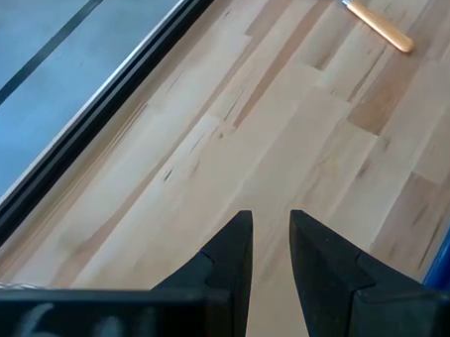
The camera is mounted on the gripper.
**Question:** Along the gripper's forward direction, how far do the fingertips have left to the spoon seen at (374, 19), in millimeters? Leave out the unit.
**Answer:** 329

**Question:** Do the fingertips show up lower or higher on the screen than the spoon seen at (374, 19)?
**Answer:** lower

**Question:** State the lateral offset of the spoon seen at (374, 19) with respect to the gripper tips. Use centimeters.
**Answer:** right 14.5

